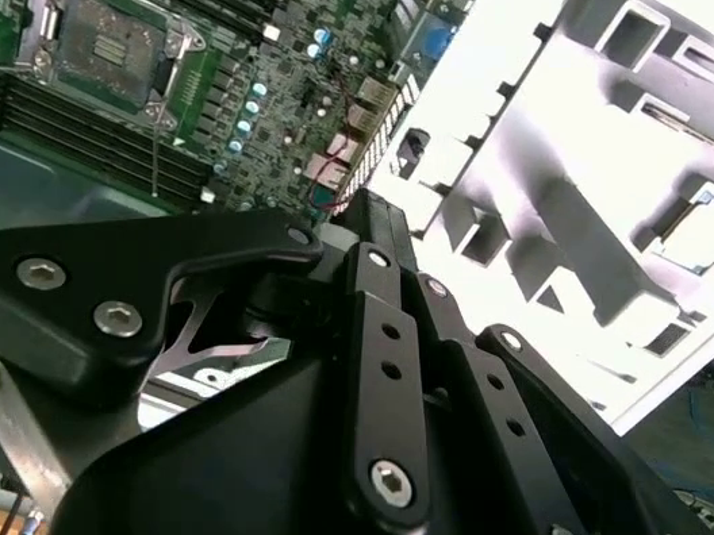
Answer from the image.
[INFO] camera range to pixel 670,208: 15.4 in
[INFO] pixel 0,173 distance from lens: 12.7 in
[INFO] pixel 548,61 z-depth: 13.3 in
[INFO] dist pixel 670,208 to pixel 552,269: 4.0 in
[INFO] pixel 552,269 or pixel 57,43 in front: pixel 57,43
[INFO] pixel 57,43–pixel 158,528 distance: 13.5 in
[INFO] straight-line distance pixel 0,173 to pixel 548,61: 13.8 in
